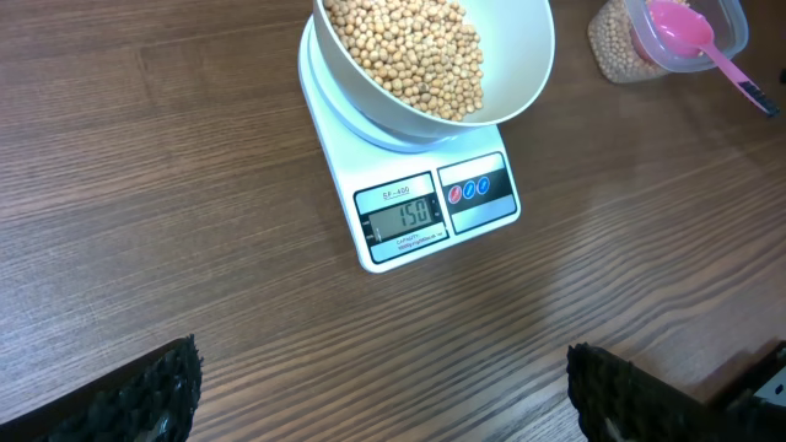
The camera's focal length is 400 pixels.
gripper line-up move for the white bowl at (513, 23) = Right by 89mm, then up by 75mm
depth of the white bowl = 297mm
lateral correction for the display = Right by 10mm
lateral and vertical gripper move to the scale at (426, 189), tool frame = Right by 25mm, then down by 42mm
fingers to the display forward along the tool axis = 204mm
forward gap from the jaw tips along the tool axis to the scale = 219mm
